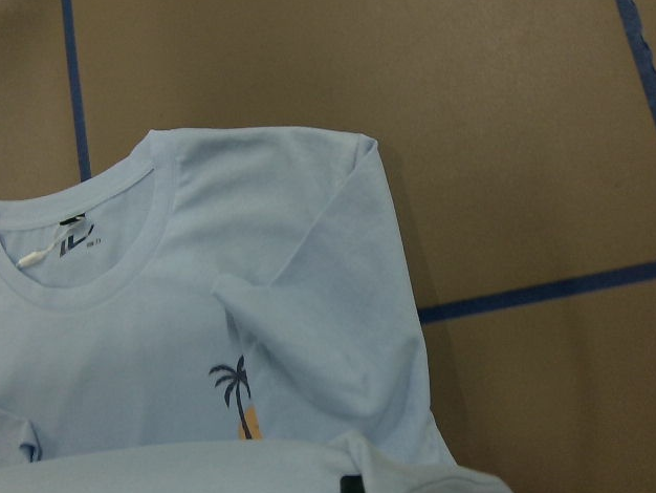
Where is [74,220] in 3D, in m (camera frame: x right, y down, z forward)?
(-0.197, -0.020, 0.377)

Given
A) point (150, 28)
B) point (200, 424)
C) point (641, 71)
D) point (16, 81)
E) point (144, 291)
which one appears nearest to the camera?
point (641, 71)

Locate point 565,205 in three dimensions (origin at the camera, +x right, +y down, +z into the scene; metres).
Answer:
(0.143, -0.025, 0.292)

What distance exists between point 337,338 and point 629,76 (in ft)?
0.79

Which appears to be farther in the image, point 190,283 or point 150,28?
point 150,28

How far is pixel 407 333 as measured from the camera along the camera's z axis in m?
0.30

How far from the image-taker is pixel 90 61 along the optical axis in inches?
15.66

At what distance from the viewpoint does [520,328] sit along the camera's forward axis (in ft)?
0.95

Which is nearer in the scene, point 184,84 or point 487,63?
point 487,63

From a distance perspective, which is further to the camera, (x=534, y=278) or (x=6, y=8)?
(x=6, y=8)

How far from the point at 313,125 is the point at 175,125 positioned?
111 mm

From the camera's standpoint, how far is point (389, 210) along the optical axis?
1.014 ft

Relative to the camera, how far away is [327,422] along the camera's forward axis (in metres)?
0.31

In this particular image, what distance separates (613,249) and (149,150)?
1.069 feet

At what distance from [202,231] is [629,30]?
0.31 m

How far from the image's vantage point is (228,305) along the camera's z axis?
1.106 ft

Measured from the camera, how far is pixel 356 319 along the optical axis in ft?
1.02

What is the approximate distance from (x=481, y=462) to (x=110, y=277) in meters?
0.29

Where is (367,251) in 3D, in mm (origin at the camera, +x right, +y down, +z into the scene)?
(25, 3, 310)

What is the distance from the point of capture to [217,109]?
14.24 inches

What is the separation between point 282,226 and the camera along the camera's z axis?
0.33 m

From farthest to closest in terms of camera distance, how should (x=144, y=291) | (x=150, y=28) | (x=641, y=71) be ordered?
(x=150, y=28), (x=144, y=291), (x=641, y=71)

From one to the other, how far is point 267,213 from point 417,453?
18.3 centimetres
